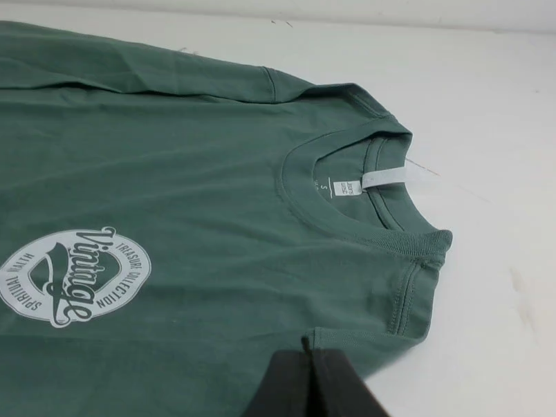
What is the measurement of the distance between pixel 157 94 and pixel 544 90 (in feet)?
1.260

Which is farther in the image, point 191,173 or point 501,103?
point 501,103

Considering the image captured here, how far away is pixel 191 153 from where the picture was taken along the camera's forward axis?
47.9 centimetres

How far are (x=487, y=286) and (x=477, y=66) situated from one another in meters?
0.381

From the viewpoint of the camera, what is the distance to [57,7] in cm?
74.9

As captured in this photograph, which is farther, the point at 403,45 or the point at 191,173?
the point at 403,45

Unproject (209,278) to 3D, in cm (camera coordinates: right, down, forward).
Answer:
(-3.9, 4.1, 36.3)

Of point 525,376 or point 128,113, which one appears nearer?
point 525,376

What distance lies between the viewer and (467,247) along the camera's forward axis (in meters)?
0.400

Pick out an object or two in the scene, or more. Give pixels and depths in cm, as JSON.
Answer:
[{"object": "chest logo", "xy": [73, 277], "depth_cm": 35.5}]

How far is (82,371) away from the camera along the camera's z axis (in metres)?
0.296

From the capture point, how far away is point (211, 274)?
1.203ft

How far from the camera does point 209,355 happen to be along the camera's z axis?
1.015 feet

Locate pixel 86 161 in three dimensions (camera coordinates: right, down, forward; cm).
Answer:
(-13.9, -3.4, 46.2)

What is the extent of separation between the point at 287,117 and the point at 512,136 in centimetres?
19.6

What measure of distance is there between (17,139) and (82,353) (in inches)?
9.50

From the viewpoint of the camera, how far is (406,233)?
41.3 centimetres

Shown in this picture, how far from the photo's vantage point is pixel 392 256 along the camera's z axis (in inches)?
15.51
